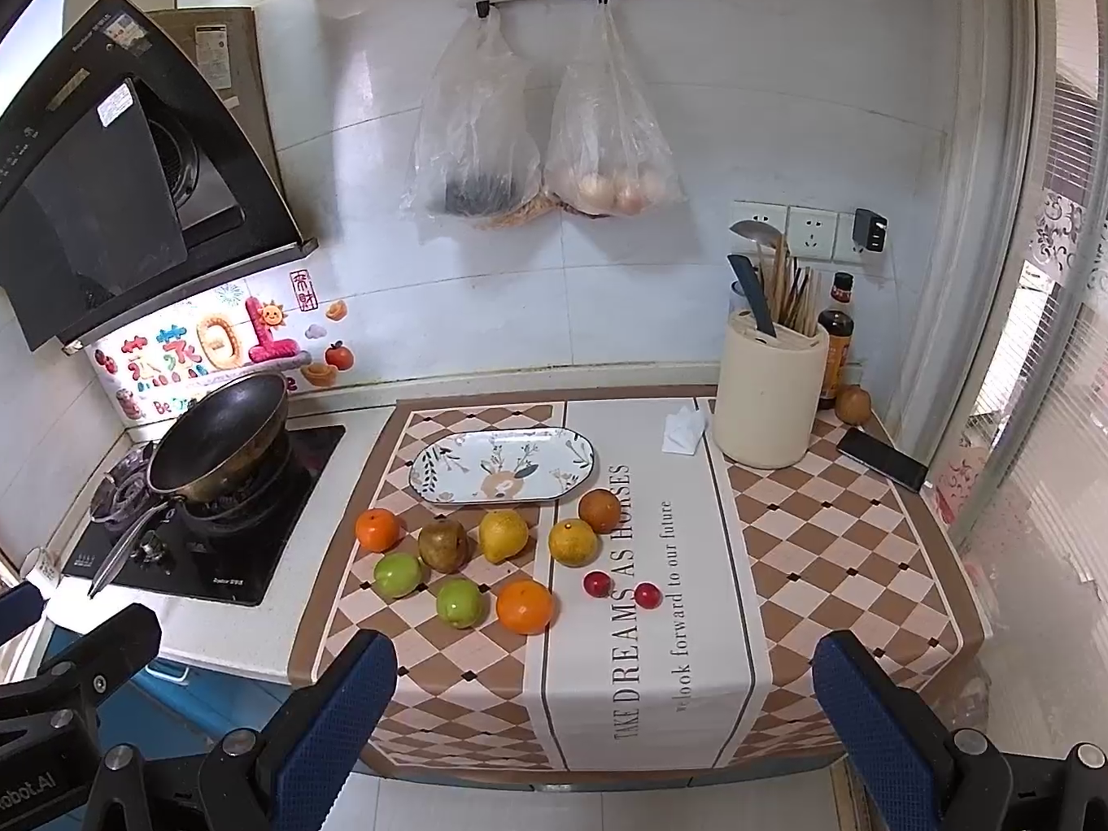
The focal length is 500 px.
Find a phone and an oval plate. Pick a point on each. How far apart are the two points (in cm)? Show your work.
Phone: pixel (858, 445), depth ≈ 74.7 cm
Oval plate: pixel (492, 463), depth ≈ 75.3 cm
Offset across the image ≈ 58.7 cm
Depth offset = 75.3 - 74.7 = 0.6 cm
Straight-line distance = √(offset across the image² + depth offset²) = √(58.7² + 0.6²) = 58.7 cm
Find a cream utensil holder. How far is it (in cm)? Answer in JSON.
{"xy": [768, 390], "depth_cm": 64.0}
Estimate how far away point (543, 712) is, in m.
0.522
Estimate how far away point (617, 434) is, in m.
0.799
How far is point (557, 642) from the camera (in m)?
0.544
